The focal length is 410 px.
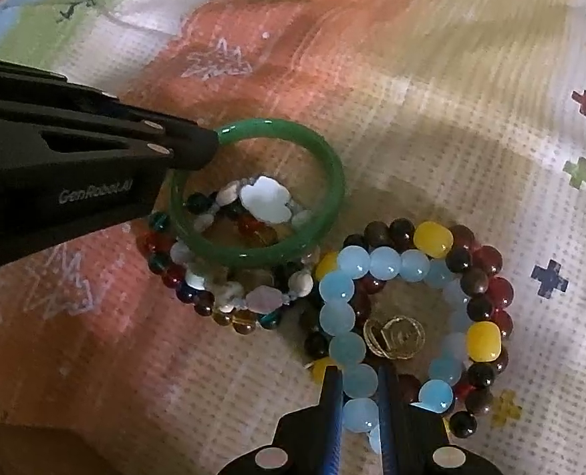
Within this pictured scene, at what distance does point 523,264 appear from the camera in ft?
0.478

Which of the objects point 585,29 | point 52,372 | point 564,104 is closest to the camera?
point 52,372

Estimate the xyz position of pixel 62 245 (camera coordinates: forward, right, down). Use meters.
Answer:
(0.169, -0.108, 0.001)

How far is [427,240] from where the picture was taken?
0.139m

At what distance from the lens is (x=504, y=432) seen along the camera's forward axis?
0.123m

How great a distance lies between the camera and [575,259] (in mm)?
143

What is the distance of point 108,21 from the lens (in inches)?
9.04

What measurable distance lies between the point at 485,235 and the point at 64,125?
0.151 metres

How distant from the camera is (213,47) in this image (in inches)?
8.28

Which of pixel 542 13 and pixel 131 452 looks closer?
pixel 131 452

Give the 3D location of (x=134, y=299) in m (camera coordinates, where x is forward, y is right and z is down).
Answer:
(0.162, -0.067, 0.024)

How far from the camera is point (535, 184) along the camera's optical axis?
0.158 meters

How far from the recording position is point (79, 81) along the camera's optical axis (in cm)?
21.1

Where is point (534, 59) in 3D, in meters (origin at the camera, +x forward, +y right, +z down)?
(0.187, 0.129, -0.106)

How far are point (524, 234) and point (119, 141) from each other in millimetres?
151

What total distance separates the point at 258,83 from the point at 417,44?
86 millimetres

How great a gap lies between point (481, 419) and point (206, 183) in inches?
5.85

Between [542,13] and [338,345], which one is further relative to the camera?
[542,13]

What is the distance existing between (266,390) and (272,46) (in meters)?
0.171

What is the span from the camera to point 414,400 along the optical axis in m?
0.126

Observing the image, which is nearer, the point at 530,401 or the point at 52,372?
the point at 530,401

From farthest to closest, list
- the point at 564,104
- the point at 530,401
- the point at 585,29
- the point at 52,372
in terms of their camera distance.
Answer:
the point at 585,29, the point at 564,104, the point at 52,372, the point at 530,401

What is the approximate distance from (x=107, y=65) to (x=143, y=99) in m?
0.046
